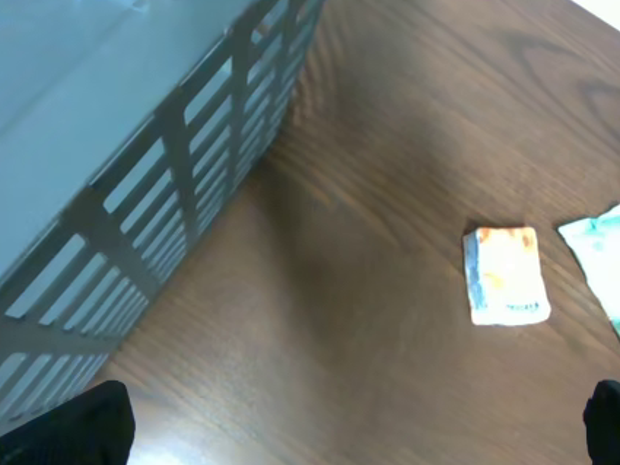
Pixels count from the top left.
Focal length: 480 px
- Along the viewing direction, how far away is the grey slatted basket at (19, 357) (millimeters)?
- 155mm
- What's the left-right separation from the fingertips to the grey slatted basket at (19, 357) (millimeters)?
- 110mm left
- Tell me which way, left or right, the TCP should go for the yellow snack packet at (508, 299).
- right
- How far into the scene is the yellow snack packet at (508, 299), counting from the camera (millimeters)?
- 362mm
